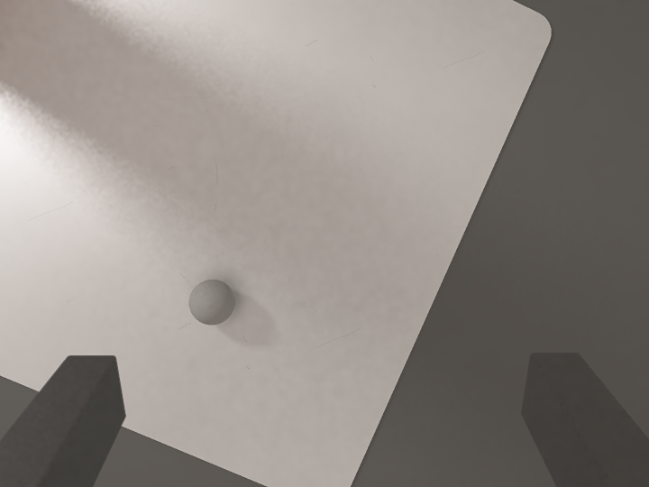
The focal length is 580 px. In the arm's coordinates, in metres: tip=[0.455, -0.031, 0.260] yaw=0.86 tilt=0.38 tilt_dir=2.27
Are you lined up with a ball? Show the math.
Ball: at (212, 302)
Going straight down, the gripper lands at: (298, 282)
Offset right in the picture ≈ -0.047 m
Offset up in the picture ≈ -0.008 m
Picture right, in the arm's axes = (cos(yaw), sin(yaw)) = (cos(0.86), sin(0.86)) = (0.652, 0.758)
Picture up, in the arm's axes = (-sin(yaw), cos(yaw)) = (-0.758, 0.652)
Move = offset right × picture right + offset up × picture up = -0.047 × (0.652, 0.758) + (-0.008) × (-0.758, 0.652) = (-0.025, -0.041) m
Goal = tip + move = (0.455, -0.031) + (-0.025, -0.041) = (0.430, -0.072) m
Distance to move = √((-0.025)² + (-0.041)²) = 0.048 m
Lined up (within 0.02 m)? 0.048 ≥ 0.02, so no
